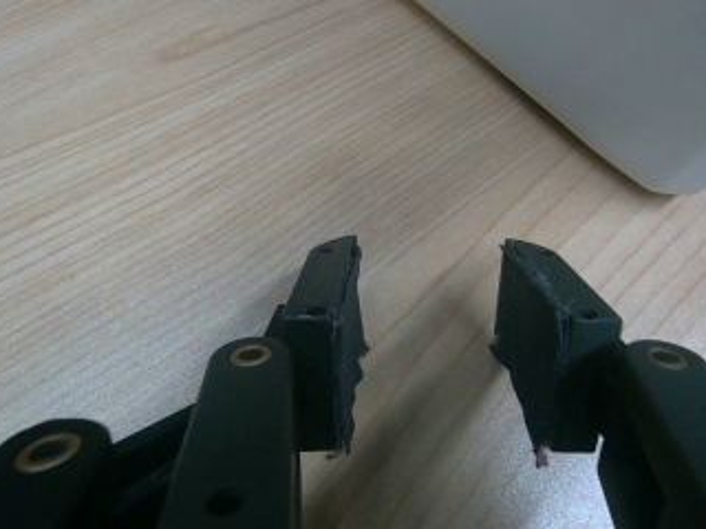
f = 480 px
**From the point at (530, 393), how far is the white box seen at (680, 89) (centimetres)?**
Roughly 7.4 centimetres.

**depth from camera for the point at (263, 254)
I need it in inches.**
Roughly 4.6 inches.

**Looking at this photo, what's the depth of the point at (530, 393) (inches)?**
Roughly 3.1 inches.

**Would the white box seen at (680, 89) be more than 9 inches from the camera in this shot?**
No.

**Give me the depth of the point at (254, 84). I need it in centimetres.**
Roughly 13.9 centimetres.

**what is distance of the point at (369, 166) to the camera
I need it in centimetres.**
Roughly 12.8 centimetres.

